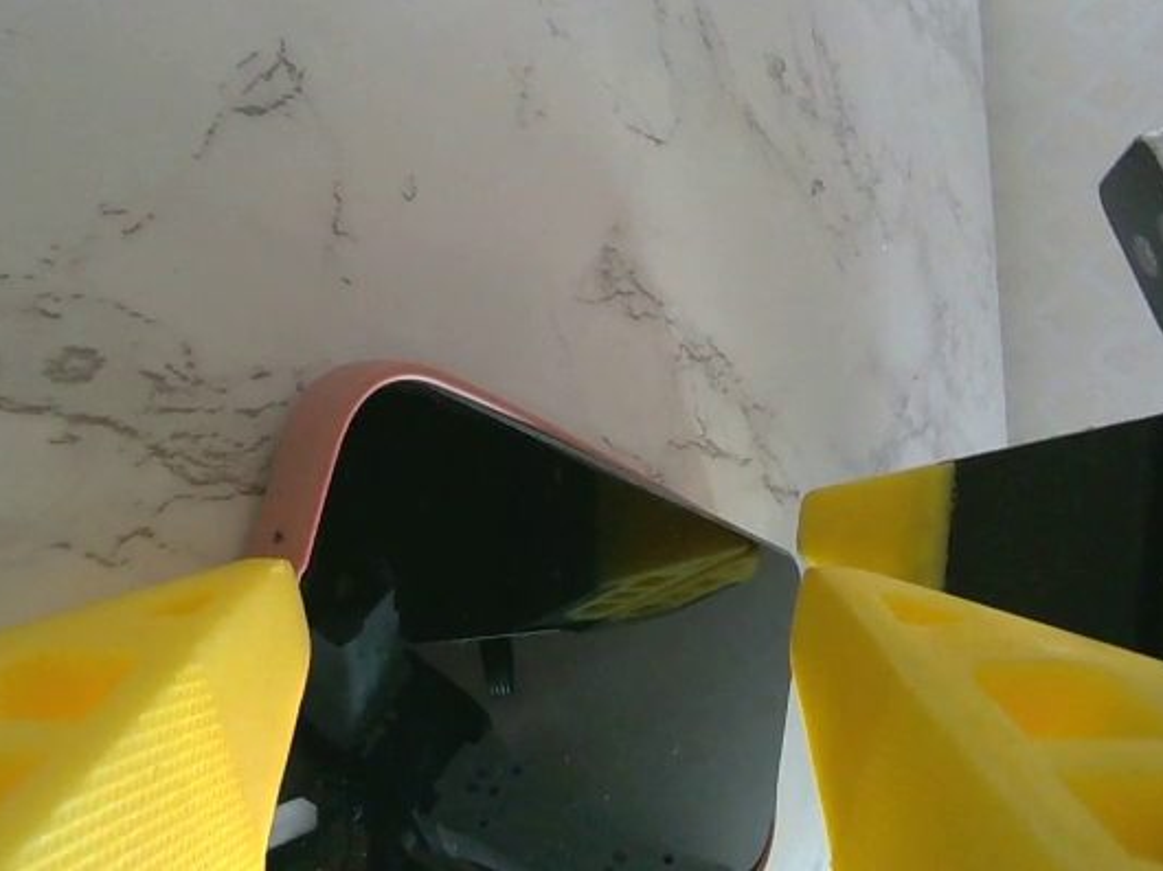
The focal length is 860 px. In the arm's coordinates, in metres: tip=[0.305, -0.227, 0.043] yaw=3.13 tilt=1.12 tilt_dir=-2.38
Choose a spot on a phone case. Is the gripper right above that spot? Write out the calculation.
Phone case: at (312, 433)
Going straight down, the gripper lands at: (390, 590)
Offset right in the picture ≈ -0.011 m
Offset up in the picture ≈ 0.020 m
Picture right, in the arm's axes = (cos(yaw), sin(yaw)) = (cos(3.13), sin(3.13)) = (-1.000, 0.012)
Picture up, in the arm's axes = (-sin(yaw), cos(yaw)) = (-0.012, -1.000)
Move = offset right × picture right + offset up × picture up = -0.011 × (-1.000, 0.012) + 0.020 × (-0.012, -1.000) = (0.011, -0.020) m
Target = tip + move = (0.305, -0.227) + (0.011, -0.020) = (0.316, -0.247) m
Length of the move = √(0.011² + (-0.020)²) = 0.023 m
Lined up (within 0.02 m)? 0.023 ≥ 0.02, so no
